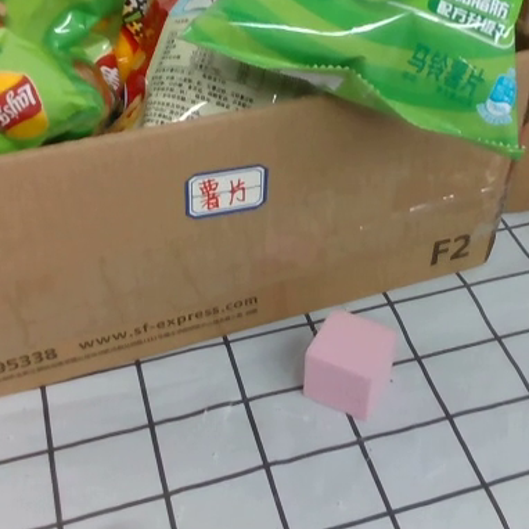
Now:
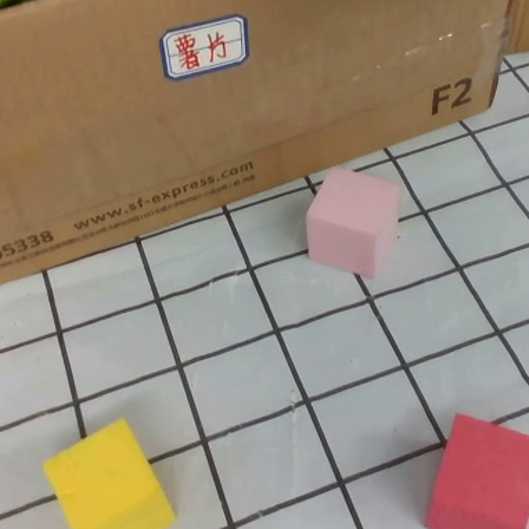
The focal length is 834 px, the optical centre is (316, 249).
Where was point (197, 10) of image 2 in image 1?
[222, 158]
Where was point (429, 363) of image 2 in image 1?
[415, 512]
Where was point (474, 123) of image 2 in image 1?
[470, 276]
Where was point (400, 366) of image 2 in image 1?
[386, 512]
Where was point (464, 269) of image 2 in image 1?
[454, 418]
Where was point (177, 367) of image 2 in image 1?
[164, 496]
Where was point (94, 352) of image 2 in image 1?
[83, 473]
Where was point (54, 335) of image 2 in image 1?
[45, 453]
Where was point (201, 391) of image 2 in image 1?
[186, 522]
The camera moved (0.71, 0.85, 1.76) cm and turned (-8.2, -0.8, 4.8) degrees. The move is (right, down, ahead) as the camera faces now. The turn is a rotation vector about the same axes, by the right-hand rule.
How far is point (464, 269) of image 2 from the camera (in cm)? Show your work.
Match in image 1: (454, 418)
Lens distortion: small
Corrected for the turn = (454, 418) rotated by (8.2, 0.8, -4.8) degrees = (472, 284)
Shift in y = 284 - 269 = 15 px
Pixels from centre = 284 - 249 = 35 px
Depth = (focal length * move down - pixels from centre * move ahead) / shift = (834 * 0.85 - 35 * 1.76) / 15 = (708.9 - 61.6) / 15 = 647.3 / 15 = 43.2 cm
